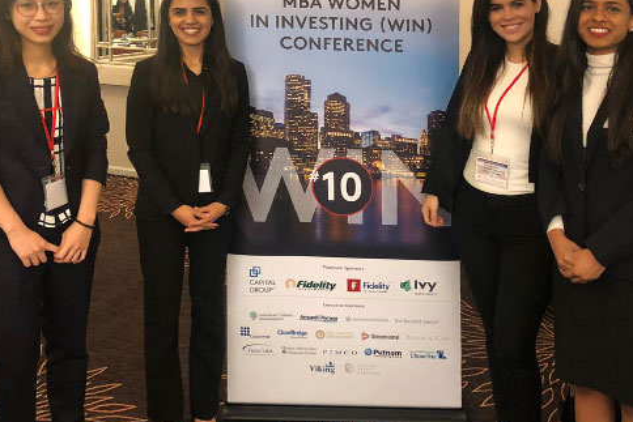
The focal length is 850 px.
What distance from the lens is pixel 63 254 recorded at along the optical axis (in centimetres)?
234

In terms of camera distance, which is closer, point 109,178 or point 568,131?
point 568,131

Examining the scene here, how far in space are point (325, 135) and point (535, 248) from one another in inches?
35.0

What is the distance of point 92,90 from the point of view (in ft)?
8.01

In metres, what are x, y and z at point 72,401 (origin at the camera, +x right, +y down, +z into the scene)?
(-0.74, 0.58, 2.56)

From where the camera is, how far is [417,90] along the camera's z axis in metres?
2.89

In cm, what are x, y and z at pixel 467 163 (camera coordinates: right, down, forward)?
(45, -14, 253)

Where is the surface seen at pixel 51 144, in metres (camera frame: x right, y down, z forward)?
(-0.72, -0.18, 2.31)

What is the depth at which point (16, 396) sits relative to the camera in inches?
94.6

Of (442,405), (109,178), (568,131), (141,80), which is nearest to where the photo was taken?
(568,131)

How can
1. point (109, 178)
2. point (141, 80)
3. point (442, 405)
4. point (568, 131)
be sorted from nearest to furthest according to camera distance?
point (568, 131), point (141, 80), point (442, 405), point (109, 178)

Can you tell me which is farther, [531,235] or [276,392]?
[276,392]

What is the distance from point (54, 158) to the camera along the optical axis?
7.61ft

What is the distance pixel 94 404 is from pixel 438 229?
147 centimetres

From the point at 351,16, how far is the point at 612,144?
115 centimetres

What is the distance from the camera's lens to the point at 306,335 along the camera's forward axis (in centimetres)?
306

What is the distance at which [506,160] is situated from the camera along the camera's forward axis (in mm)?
2375

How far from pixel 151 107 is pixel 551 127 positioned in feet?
3.89

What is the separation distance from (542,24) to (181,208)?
119cm

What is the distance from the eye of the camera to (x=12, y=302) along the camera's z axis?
7.57ft

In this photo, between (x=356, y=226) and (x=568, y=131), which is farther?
(x=356, y=226)

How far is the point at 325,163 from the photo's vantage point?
296 centimetres

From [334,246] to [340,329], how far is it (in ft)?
1.02
